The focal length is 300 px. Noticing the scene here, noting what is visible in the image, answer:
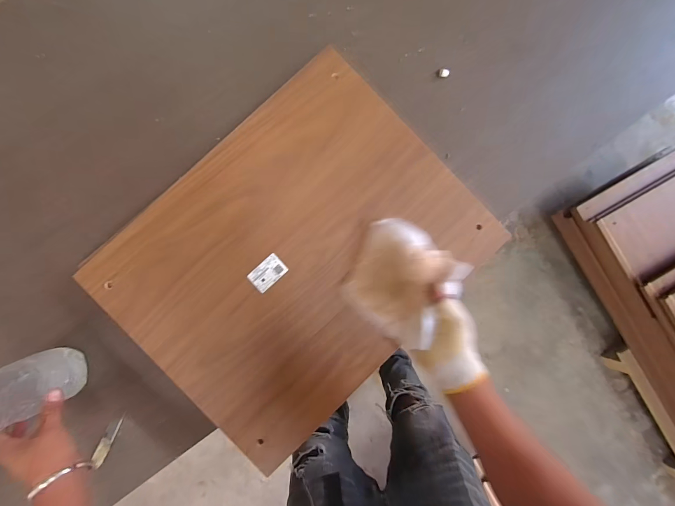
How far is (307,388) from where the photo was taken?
50.9 cm

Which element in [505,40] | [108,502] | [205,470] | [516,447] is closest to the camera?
[516,447]

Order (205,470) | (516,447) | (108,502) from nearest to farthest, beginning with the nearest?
(516,447) < (108,502) < (205,470)

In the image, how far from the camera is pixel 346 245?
51.6cm

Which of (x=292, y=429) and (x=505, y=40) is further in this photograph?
(x=505, y=40)

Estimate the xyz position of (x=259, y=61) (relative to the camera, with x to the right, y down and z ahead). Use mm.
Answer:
(-157, -384, 603)

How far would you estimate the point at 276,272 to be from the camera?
51.2 centimetres

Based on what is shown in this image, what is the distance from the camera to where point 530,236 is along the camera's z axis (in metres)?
1.194

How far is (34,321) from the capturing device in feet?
1.743

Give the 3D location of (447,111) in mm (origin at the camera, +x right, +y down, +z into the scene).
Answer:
(207, -266, 564)

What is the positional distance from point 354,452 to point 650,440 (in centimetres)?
115.4

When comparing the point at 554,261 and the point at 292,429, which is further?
the point at 554,261

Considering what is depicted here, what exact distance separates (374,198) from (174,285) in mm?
369

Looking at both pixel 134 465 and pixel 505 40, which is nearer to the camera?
pixel 134 465

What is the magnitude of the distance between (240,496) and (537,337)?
4.230 feet

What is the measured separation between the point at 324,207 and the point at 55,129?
534mm

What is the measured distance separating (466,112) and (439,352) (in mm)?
428

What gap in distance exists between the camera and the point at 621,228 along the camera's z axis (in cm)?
94.6

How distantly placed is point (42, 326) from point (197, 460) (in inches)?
33.48

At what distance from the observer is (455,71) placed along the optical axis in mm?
555

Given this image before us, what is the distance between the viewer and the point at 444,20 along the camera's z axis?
0.558 meters

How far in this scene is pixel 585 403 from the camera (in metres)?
1.161

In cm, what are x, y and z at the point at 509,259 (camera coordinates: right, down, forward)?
(68.5, 2.7, 119.5)
